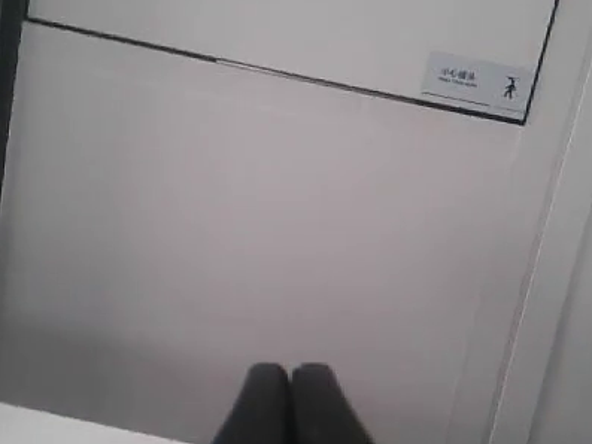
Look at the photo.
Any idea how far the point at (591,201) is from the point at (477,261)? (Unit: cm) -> 18.1 cm
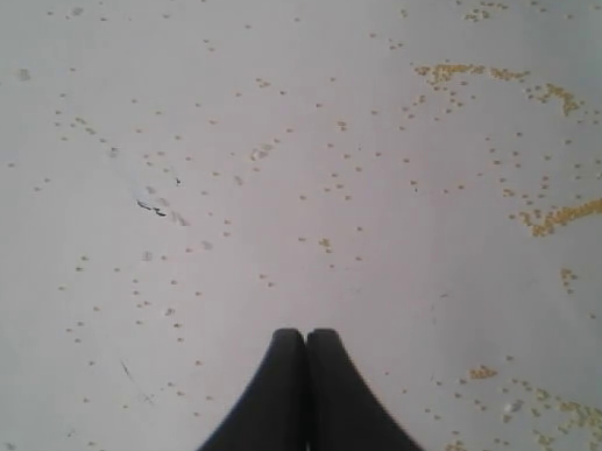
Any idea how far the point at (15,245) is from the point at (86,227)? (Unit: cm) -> 3.3 cm
